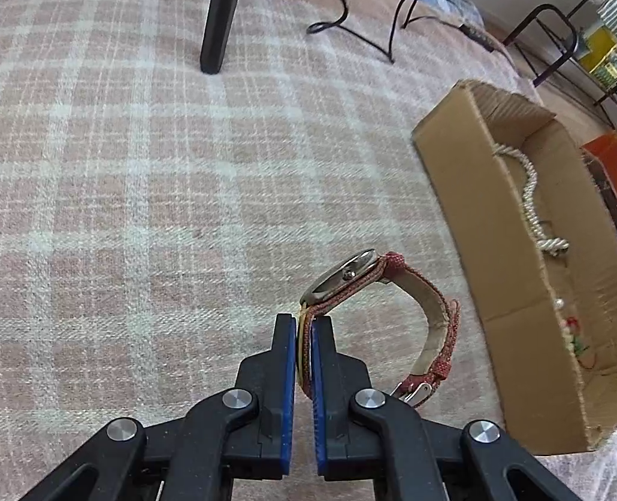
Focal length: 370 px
Question: Give me the depth of point (556, 284). Measure in m.
Answer: 0.274 metres.

Question: Give me the depth of point (467, 24). Measure in m.
Answer: 0.464 metres.

Question: Give me the depth of point (282, 488). Measure in m.
Answer: 0.141 metres.

Question: Give me the depth of point (16, 218). Measure in m.
Answer: 0.134 metres.

